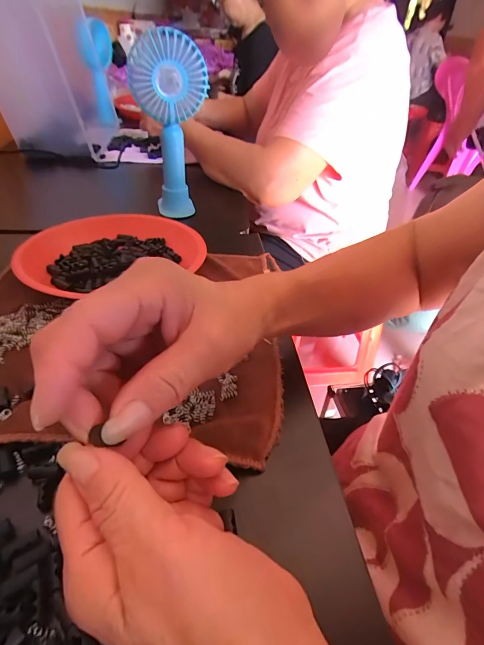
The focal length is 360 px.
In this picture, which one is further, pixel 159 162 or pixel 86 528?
pixel 159 162

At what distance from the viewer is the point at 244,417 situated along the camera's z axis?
0.268 metres

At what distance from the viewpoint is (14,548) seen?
197mm

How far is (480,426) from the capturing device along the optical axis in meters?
0.183

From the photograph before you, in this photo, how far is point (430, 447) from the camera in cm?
21.4

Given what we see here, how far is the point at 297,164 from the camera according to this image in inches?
24.58

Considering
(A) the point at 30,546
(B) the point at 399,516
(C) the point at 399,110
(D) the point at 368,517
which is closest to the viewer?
(A) the point at 30,546

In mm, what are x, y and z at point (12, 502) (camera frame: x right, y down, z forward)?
(-142, 112, 225)

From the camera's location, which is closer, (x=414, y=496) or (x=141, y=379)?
(x=141, y=379)

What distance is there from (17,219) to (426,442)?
3.137 ft

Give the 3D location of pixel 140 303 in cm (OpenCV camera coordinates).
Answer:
(-4.4, -0.8, 15.9)

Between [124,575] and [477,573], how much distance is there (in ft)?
0.527

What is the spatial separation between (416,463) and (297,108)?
64.1 centimetres

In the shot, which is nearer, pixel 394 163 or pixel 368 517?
pixel 368 517

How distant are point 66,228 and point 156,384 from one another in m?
0.372

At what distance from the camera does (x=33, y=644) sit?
167 mm

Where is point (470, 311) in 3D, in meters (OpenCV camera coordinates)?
(0.136, -0.006, 0.216)

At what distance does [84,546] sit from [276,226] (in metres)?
0.810

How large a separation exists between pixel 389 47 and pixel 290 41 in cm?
26.8

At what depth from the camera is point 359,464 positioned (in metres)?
0.348

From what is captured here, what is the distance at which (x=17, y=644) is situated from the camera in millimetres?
166

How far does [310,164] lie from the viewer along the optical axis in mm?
632

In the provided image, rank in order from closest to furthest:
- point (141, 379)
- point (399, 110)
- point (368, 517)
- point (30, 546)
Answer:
point (141, 379) < point (30, 546) < point (368, 517) < point (399, 110)
